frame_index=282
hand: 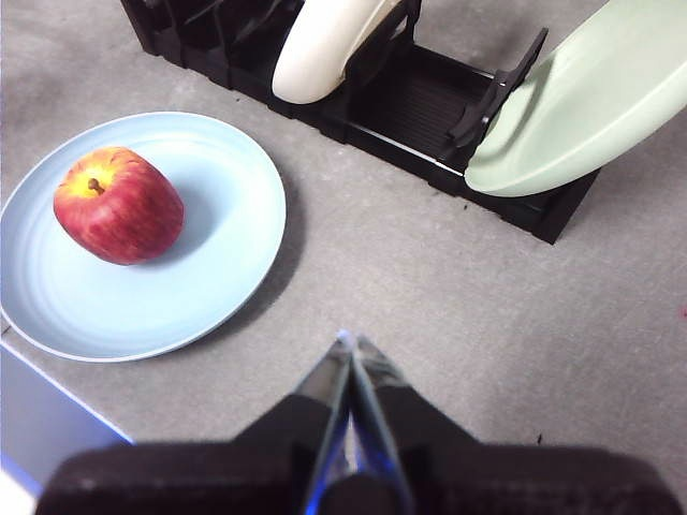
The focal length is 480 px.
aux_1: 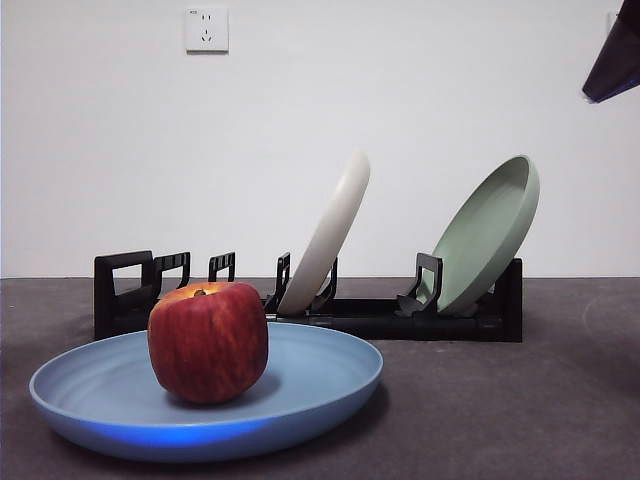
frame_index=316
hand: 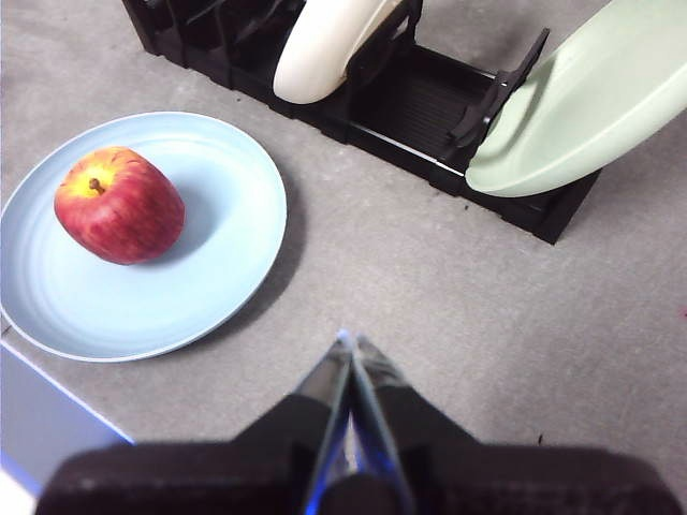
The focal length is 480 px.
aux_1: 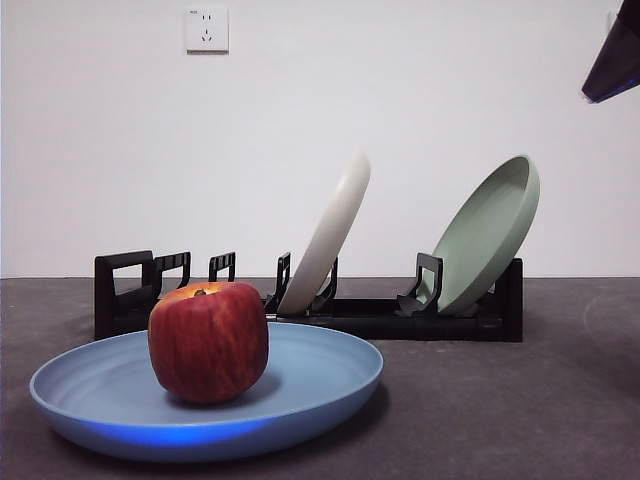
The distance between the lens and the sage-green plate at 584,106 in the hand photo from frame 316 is 32.7 cm.
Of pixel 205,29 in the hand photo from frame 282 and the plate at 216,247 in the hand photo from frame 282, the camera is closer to the plate at 216,247 in the hand photo from frame 282.
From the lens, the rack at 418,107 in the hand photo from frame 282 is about 40.8 cm away.
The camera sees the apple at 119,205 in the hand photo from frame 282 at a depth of 28.8 cm.
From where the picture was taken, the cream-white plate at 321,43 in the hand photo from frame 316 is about 27.0 cm away.
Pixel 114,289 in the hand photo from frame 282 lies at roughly 32.9 cm from the camera.
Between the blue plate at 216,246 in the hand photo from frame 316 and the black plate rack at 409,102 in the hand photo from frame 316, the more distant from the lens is the black plate rack.
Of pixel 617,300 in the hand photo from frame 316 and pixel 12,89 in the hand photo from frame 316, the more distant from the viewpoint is pixel 12,89 in the hand photo from frame 316.
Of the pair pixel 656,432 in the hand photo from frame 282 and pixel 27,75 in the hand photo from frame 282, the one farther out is pixel 27,75 in the hand photo from frame 282.
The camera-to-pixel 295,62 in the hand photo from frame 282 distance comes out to 28.1 cm.
